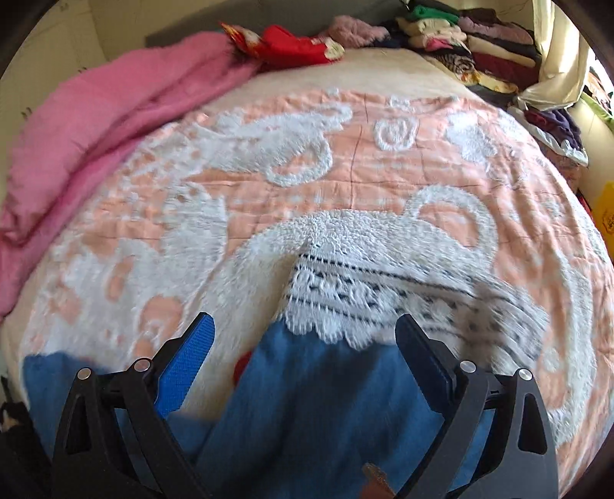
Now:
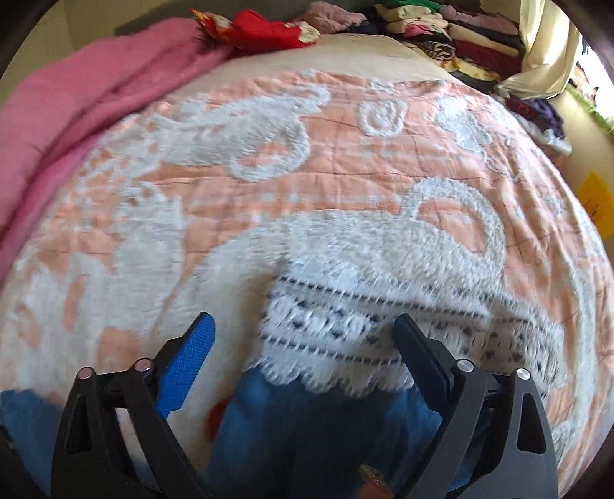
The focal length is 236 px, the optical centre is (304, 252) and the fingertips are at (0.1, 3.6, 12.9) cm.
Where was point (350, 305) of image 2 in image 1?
[355, 276]
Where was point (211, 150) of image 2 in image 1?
[250, 159]
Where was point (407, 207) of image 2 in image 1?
[409, 208]
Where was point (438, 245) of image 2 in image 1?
[434, 239]
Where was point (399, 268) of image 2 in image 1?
[398, 253]
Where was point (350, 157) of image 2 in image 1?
[365, 168]
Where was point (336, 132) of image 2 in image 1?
[355, 147]
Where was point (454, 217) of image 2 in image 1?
[450, 218]
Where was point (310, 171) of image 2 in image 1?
[331, 179]
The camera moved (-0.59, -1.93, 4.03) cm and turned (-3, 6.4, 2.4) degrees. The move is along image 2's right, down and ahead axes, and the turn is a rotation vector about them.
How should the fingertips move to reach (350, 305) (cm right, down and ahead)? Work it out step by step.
In image 1: (355, 276)
Lens distortion: small
With the camera's turn undone = (355, 276) rotated by (3, -6.4, -2.4) degrees = (328, 262)
Parallax in y = 262 - 305 = -43 px
Pixels from centre = 262 - 252 = 10 px
Depth = (focal length · move down - pixels from centre · move ahead) / parallax = (236 · (-1.93) - 10 · 4.03) / (-43) = (-455.48 - 40.3) / (-43) = -495.78 / (-43) = 11.5 cm
Right of the camera = (x - centre x) · depth / focal length = (350 - 304) · 11.5 / 236 = 2.2 cm
Down from the camera = (y - centre y) · depth / focal length = (305 - 252) · 11.5 / 236 = 2.6 cm
Offset = (right, down, depth) - fingertips = (2.2, 2.6, 11.5) - (0.1, 3.6, 12.9) = (2.1, -1.0, -1.4) cm
Between the fingers? maybe
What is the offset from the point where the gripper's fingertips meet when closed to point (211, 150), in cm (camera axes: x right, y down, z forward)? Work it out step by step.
In image 1: (250, 159)
Lens distortion: too large to triangulate
Estimated depth ≈ 21.2 cm
Right of the camera ≈ -9.5 cm
Down from the camera ≈ -10.5 cm
Offset = (right, down, depth) - fingertips = (-9.5, -10.5, 21.2) - (0.1, 3.6, 12.9) = (-9.6, -14.1, 8.3) cm
Between the fingers? no
